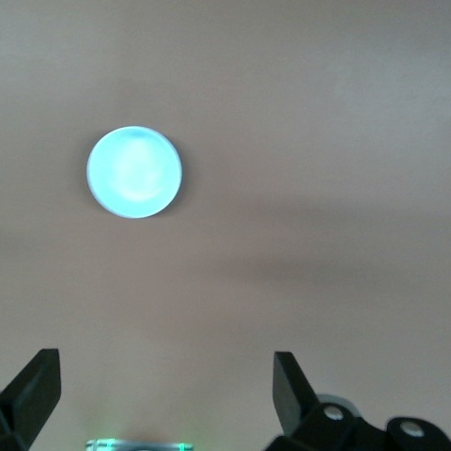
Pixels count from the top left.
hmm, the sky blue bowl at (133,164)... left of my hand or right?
That's left.
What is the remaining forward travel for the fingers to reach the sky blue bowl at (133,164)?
It's 0.367 m.
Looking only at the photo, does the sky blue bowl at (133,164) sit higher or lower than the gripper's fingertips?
In the photo, the sky blue bowl at (133,164) appears higher than the gripper's fingertips.
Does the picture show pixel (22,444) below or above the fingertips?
Pixel (22,444) appears below the fingertips in the picture.
